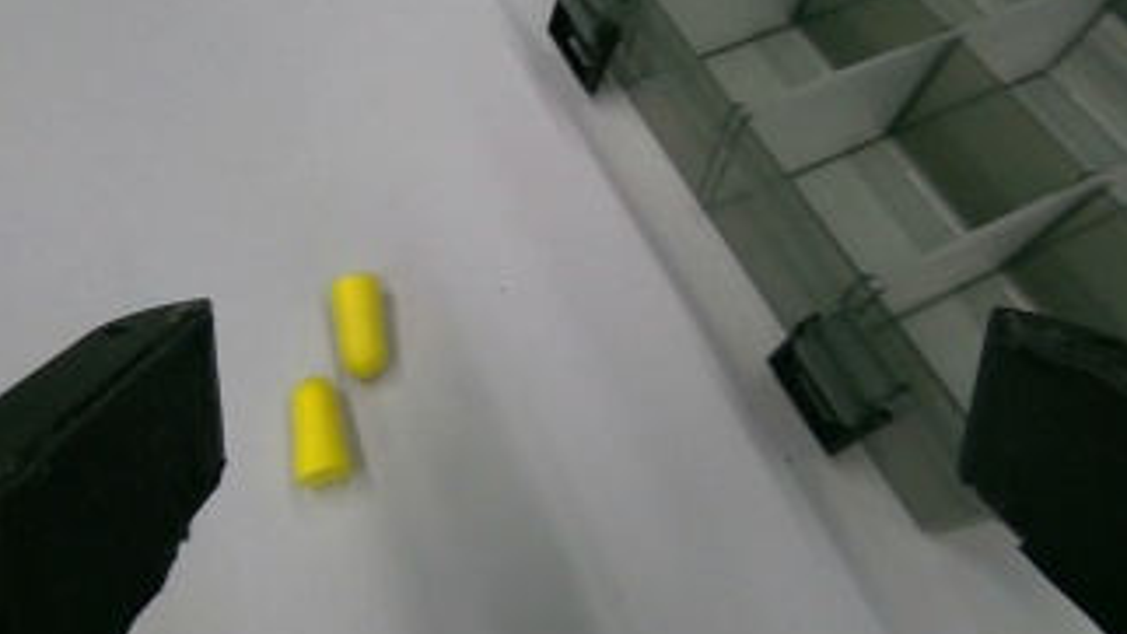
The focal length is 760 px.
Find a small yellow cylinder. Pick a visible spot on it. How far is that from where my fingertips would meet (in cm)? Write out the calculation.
Where the fingertips would meet: at (573, 310), depth ≈ 11.2 cm
Small yellow cylinder: at (320, 446), depth ≈ 16.9 cm
Ahead = object depth − fingertip depth = 16.9 − 11.2 = 5.7 cm
Right of the fingertips ≈ -5.2 cm
Down from the fingertips ≈ 3.4 cm
Total distance = √(ahead² + right² + down²) = √(5.7² + (-5.2)² + 3.4²) = 8.4 cm
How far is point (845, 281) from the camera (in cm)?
15.8
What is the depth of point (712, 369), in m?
0.189
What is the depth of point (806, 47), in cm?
23.8
